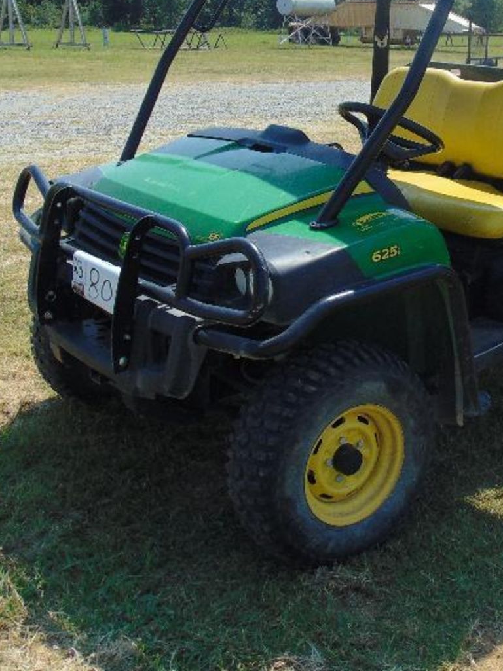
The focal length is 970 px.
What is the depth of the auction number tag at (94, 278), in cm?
318.8
